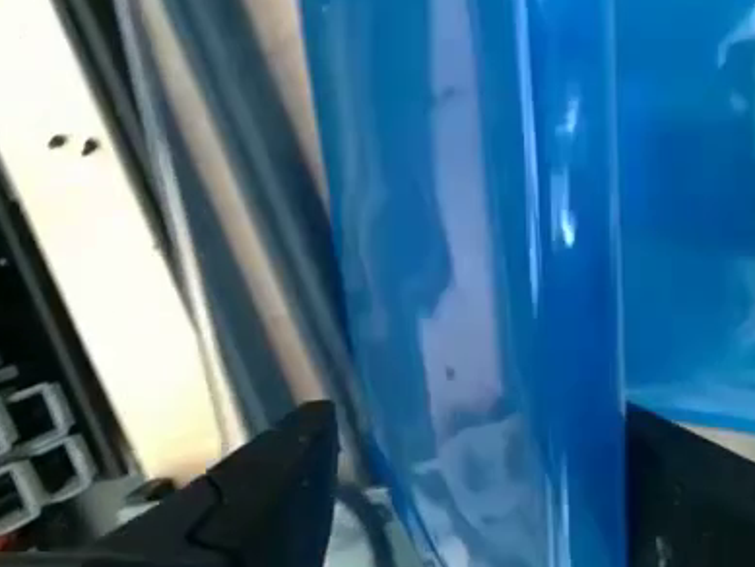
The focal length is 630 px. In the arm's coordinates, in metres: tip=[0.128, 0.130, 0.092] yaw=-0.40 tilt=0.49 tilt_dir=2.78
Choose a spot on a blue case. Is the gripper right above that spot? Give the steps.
Blue case: pixel (752, 22)
Where the gripper would land: (583, 261)
Gap right in the picture ≈ 0.034 m
Gap up in the picture ≈ 0.065 m
Picture right, in the arm's axes = (cos(yaw), sin(yaw)) = (cos(-0.40), sin(-0.40)) = (0.921, -0.389)
Picture up, in the arm's axes = (-sin(yaw), cos(yaw)) = (0.389, 0.921)
Move = gap right * picture right + gap up * picture up = 0.034 * (0.921, -0.389) + 0.065 * (0.389, 0.921) = (0.057, 0.047) m
New position = tip + move = (0.128, 0.130) + (0.057, 0.047) = (0.185, 0.177) m
Length of the move = sqrt(0.057^2 + 0.047^2) = 0.074 m
Lined up (within 0.02 m)? 0.074 >= 0.02, so no
